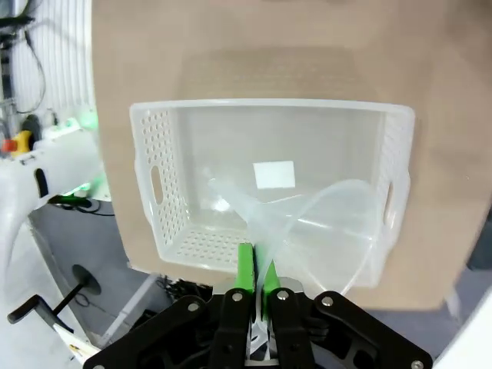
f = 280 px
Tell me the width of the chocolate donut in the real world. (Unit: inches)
I can't spot any chocolate donut.
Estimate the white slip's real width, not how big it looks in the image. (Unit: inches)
1.4 inches
